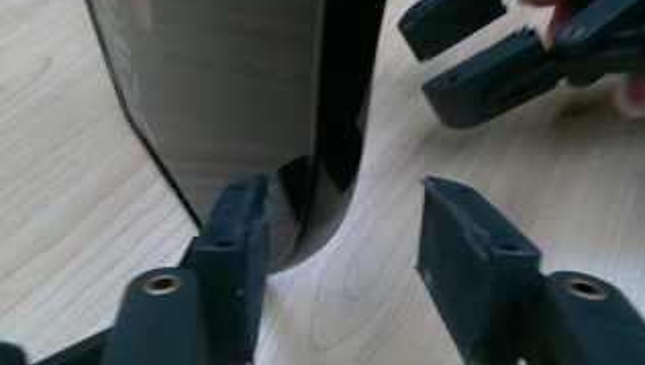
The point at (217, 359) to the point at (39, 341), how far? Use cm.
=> roughly 10.7cm
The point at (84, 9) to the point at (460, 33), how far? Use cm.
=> roughly 24.3cm
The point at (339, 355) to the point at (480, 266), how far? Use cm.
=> roughly 8.4cm
